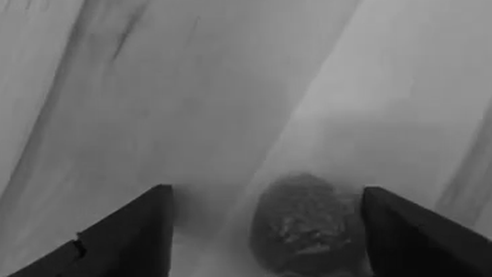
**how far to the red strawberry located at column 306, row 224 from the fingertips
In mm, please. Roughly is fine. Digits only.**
17

